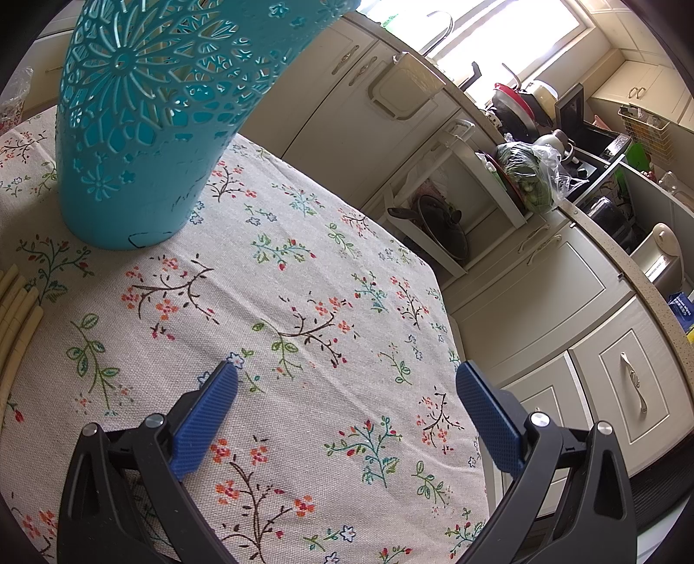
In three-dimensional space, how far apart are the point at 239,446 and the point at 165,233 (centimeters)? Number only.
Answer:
11.3
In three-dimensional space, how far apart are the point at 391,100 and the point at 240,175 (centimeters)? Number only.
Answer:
65.3
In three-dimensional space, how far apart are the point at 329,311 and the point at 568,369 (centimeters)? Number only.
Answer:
52.9
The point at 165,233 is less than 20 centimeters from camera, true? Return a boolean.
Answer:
true
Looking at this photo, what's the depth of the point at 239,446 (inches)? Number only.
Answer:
3.6
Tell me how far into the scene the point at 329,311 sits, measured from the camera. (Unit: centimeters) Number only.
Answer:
17.6
